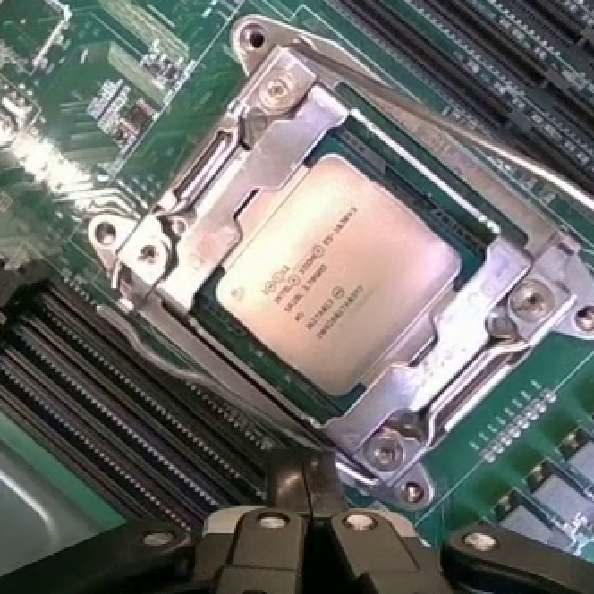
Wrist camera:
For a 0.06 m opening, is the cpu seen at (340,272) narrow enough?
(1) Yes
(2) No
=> (1) Yes
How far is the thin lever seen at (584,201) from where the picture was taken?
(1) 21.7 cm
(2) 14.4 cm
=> (2) 14.4 cm
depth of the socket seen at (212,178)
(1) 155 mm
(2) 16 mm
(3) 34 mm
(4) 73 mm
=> (1) 155 mm
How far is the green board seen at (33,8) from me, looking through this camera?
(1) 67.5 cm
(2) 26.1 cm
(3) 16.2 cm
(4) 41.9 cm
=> (3) 16.2 cm
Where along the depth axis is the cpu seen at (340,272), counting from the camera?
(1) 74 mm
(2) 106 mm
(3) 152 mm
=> (3) 152 mm
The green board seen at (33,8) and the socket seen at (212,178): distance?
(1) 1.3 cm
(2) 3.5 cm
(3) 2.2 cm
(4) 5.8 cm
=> (4) 5.8 cm
